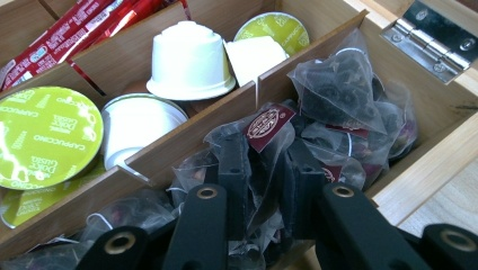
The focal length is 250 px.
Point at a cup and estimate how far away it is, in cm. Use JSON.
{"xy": [192, 77], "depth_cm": 12.9}
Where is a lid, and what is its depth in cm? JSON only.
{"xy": [50, 116], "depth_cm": 11.8}
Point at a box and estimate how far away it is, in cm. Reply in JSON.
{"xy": [115, 63], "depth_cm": 14.1}
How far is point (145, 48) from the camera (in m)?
0.14
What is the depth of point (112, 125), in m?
0.13
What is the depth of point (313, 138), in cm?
12.0
